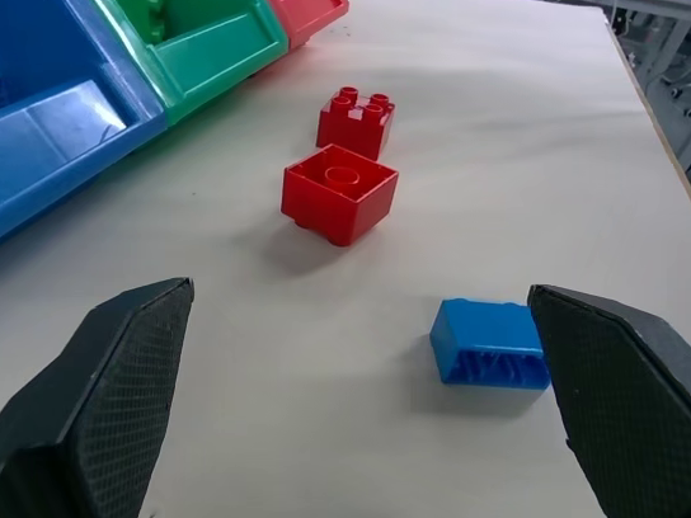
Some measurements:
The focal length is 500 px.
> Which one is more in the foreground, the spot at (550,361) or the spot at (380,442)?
That's the spot at (550,361).
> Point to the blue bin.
(42,132)
